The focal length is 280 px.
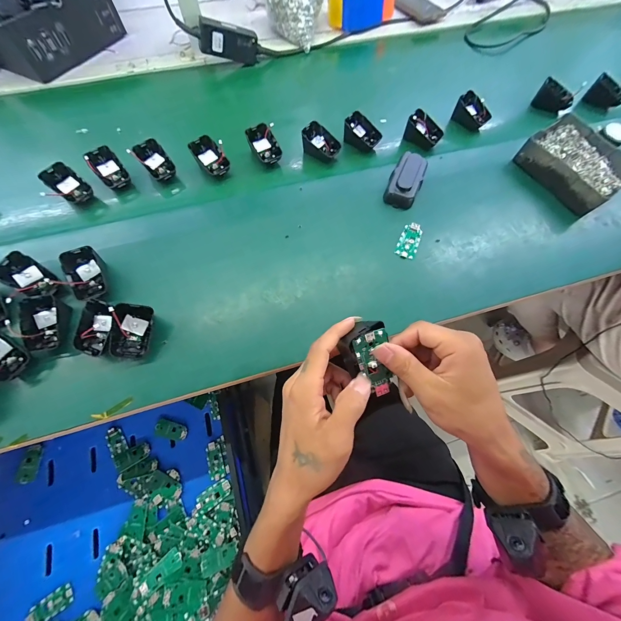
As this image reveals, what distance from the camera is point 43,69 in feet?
1.847

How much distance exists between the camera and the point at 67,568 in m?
0.463

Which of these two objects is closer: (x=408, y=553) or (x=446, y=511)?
(x=408, y=553)

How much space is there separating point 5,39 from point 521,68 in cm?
118.0

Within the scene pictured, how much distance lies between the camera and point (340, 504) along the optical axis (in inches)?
16.29

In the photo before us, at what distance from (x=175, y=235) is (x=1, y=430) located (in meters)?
0.326

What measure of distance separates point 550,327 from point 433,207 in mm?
592

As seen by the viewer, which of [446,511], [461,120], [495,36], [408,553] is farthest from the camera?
[495,36]

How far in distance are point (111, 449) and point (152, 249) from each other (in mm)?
393

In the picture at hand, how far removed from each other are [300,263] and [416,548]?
40.5cm

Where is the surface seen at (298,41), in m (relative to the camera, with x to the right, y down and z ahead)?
(-0.029, -0.622, 0.642)

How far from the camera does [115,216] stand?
0.462 meters

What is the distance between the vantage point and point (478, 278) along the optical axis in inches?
17.39

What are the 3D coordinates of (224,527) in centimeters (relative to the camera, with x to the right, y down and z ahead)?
(-14.4, 36.2, 46.4)

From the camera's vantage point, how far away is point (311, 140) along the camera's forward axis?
494 millimetres

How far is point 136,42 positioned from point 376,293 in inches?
31.37

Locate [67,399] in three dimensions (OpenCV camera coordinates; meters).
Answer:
(-0.308, 0.112, 0.352)

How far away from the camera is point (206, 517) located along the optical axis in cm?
47.3

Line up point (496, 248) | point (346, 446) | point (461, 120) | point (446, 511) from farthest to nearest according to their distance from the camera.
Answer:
point (461, 120) → point (496, 248) → point (446, 511) → point (346, 446)

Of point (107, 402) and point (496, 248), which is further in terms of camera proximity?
point (496, 248)

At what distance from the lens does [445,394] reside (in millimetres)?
222

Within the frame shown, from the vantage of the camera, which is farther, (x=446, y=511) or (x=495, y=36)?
(x=495, y=36)

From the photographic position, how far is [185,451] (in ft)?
1.737
